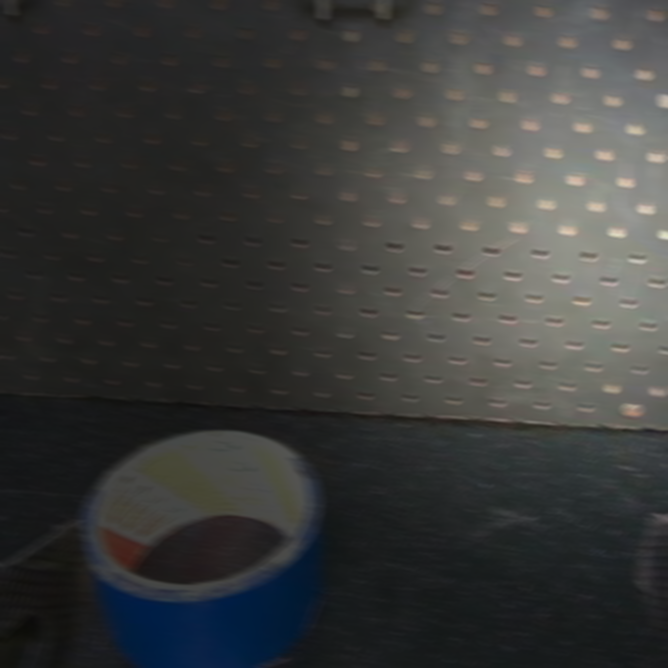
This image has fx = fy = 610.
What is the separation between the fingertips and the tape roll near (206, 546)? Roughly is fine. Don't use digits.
twenty-one centimetres
